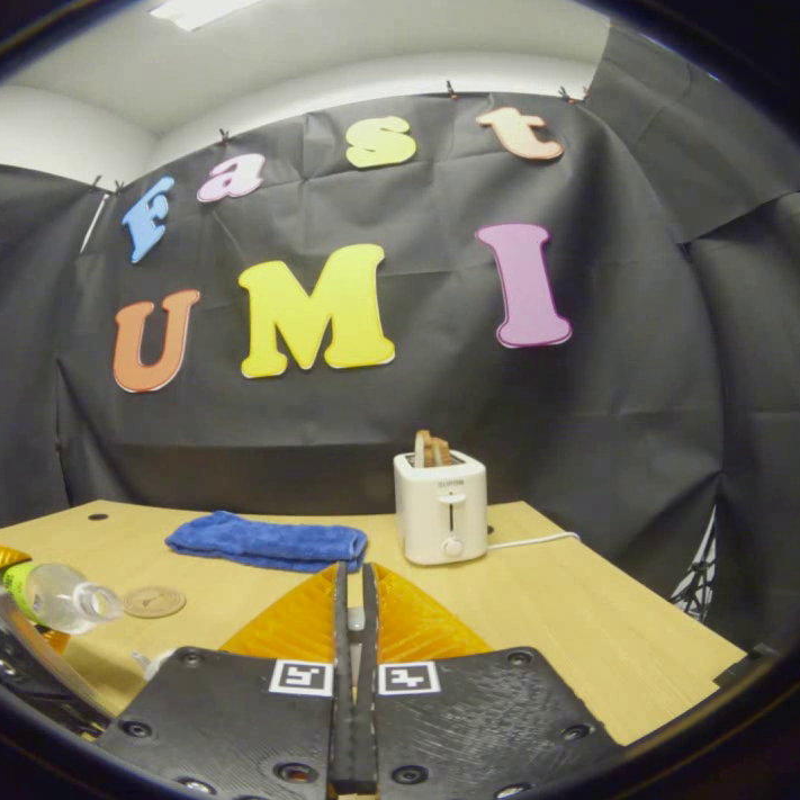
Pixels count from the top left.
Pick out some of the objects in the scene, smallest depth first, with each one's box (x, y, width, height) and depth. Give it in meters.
- round wooden coaster: [124, 586, 62, 33], 0.346 m
- white toaster: [394, 450, 93, 115], 0.476 m
- blue towel: [165, 511, 202, 62], 0.517 m
- yellow letter M: [239, 244, 156, 134], 0.776 m
- orange letter U: [113, 289, 87, 104], 0.883 m

